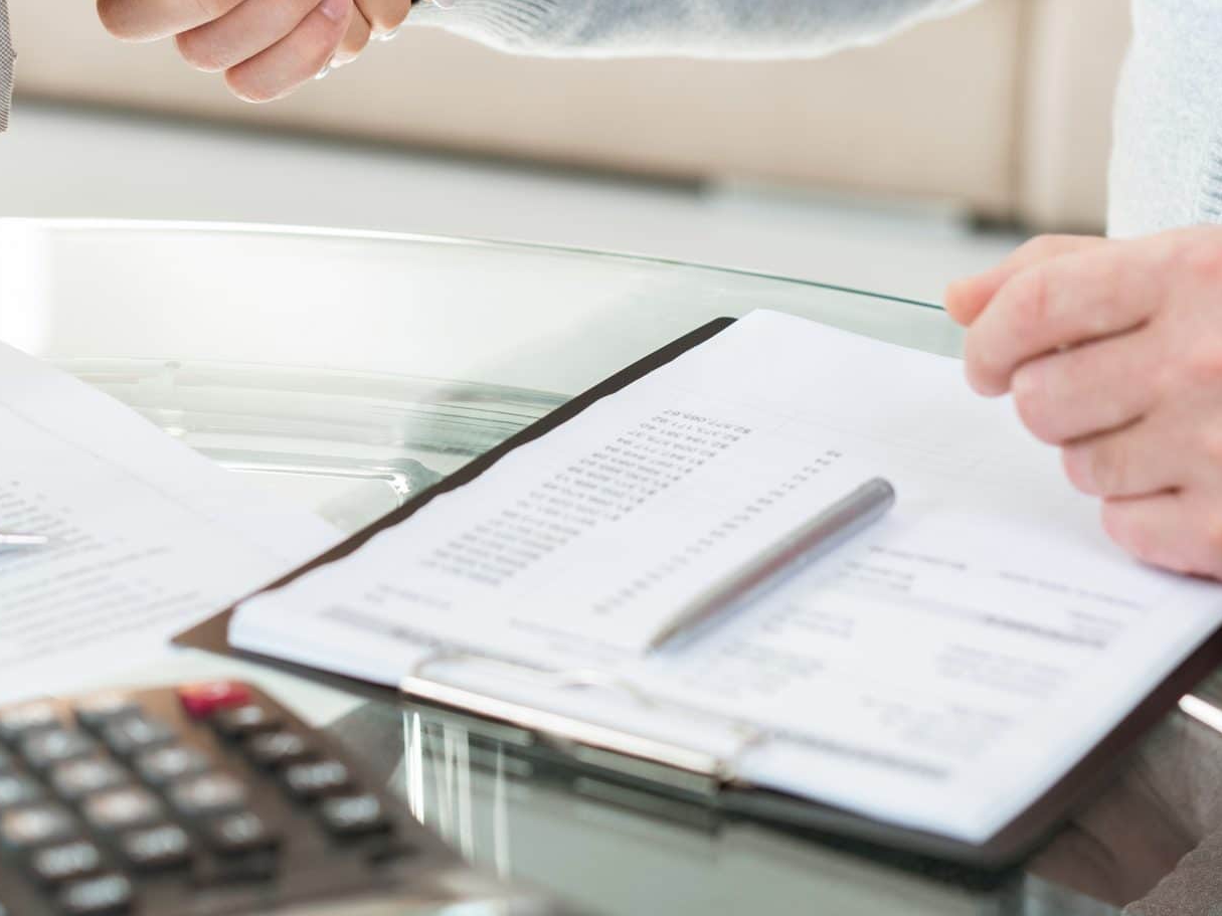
[INFO] depth to the clipboard @ column 720, row 767 (m): 1.032
[INFO] estimated depth of the document on table @ column 822, row 652 (m): 1.080
